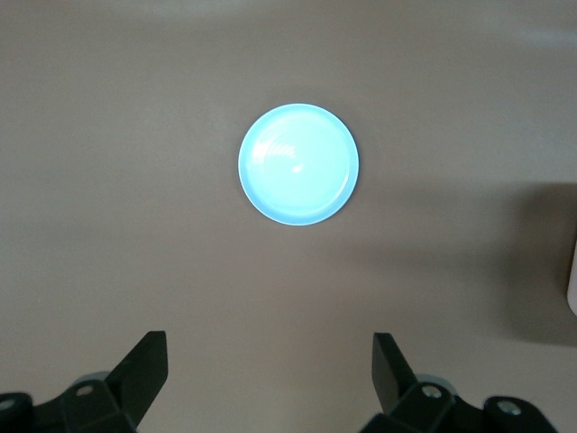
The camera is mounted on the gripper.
The blue plate at [299, 164] has a depth from the camera of 21.6 inches.
Measured from the camera, point [178, 103] is 22.0 inches away.
The actual distance between the blue plate at [299, 164] and point [35, 124] is close to 18.0 inches.
Along the camera's viewing axis, point [254, 317] is 23.7 inches out.
In the comparison between point [263, 47] and point [158, 373], the closer to the camera is point [158, 373].
The Euclidean distance from point [443, 256] to point [178, 103] measures 19.2 inches.
